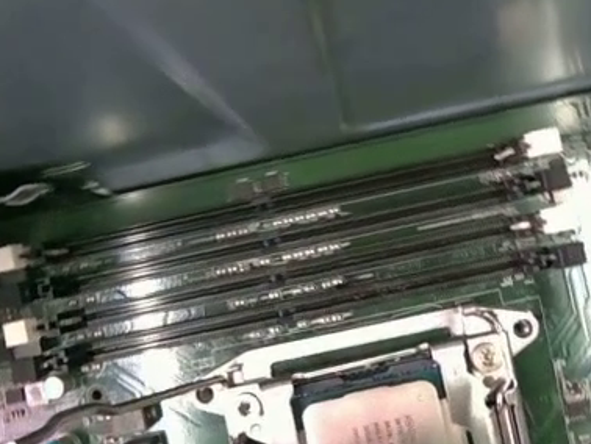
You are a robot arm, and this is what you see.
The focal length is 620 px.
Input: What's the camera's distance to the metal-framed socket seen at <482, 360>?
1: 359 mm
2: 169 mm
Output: 2: 169 mm
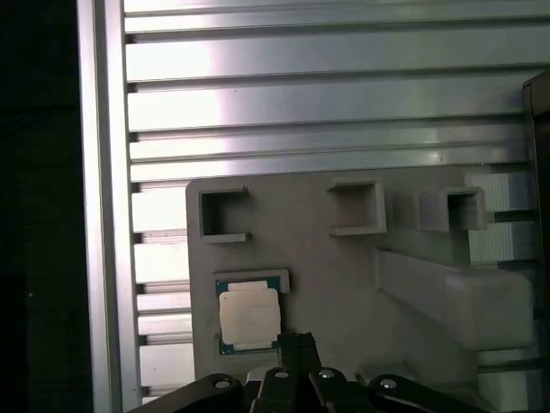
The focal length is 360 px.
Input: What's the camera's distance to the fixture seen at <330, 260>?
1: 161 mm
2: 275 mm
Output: 2: 275 mm
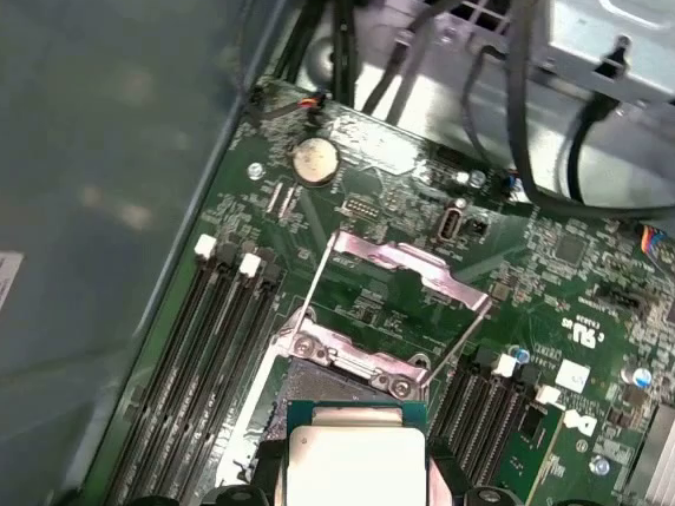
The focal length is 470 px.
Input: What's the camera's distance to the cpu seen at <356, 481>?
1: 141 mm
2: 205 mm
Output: 1: 141 mm
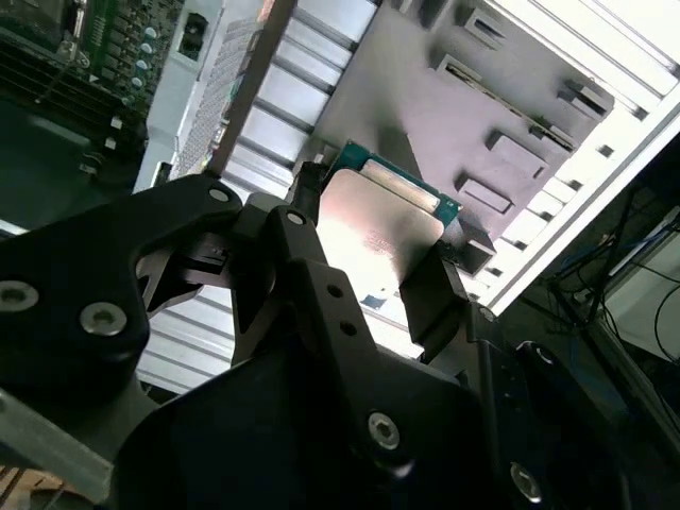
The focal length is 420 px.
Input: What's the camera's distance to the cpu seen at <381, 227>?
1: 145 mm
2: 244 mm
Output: 1: 145 mm
